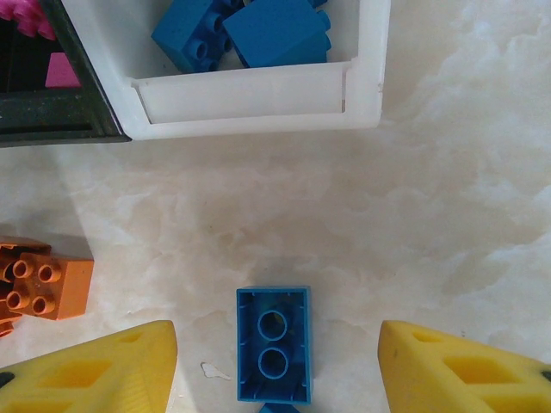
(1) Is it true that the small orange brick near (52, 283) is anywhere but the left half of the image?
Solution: no
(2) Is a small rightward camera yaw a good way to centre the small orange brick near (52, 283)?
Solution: no
